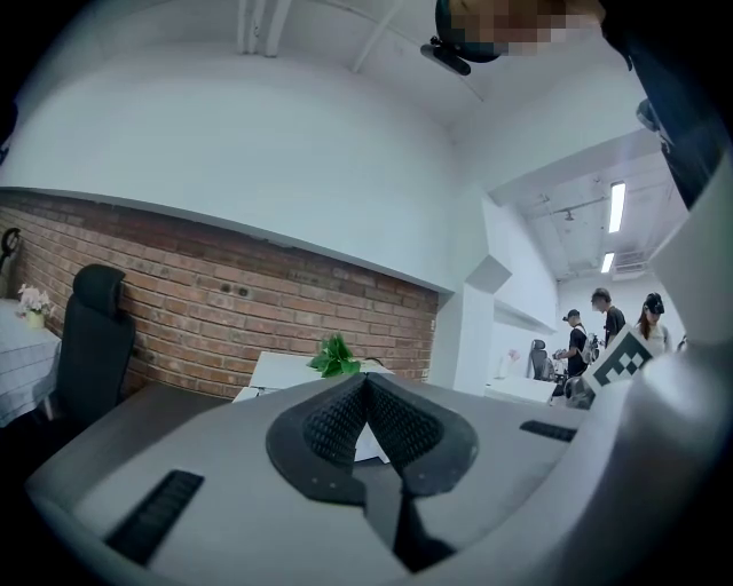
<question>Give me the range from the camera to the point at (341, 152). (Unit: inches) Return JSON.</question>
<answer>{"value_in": 27.5}</answer>
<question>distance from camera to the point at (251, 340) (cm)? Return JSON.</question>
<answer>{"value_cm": 59.6}</answer>
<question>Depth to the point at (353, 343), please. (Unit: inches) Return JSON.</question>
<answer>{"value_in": 31.5}</answer>
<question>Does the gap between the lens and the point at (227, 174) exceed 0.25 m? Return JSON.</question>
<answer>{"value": true}</answer>
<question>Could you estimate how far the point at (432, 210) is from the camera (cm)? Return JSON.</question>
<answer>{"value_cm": 95.9}</answer>
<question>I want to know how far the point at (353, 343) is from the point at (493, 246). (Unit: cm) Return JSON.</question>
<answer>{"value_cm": 98.1}</answer>
